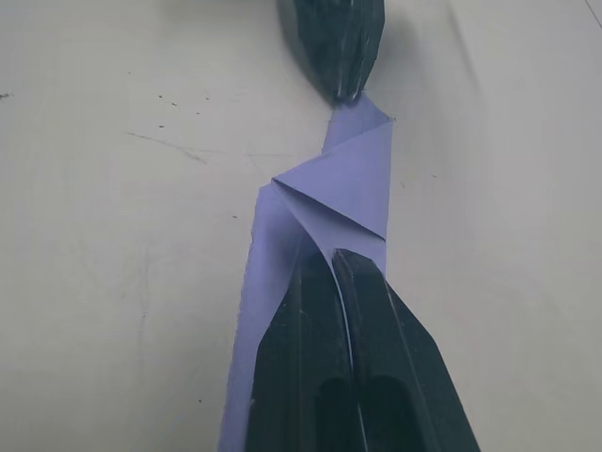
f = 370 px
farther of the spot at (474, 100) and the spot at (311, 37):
the spot at (474, 100)
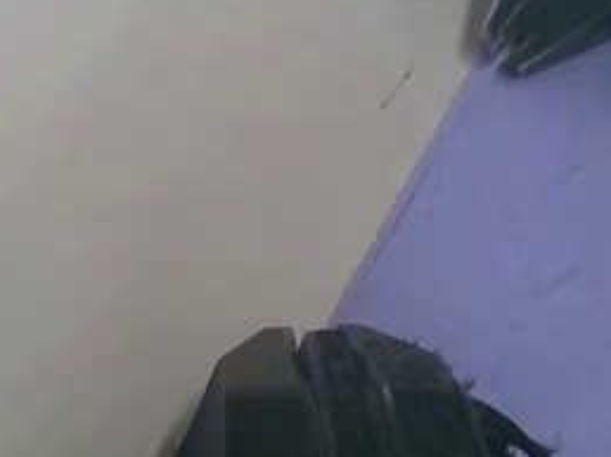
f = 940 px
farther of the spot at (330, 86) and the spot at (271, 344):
the spot at (330, 86)
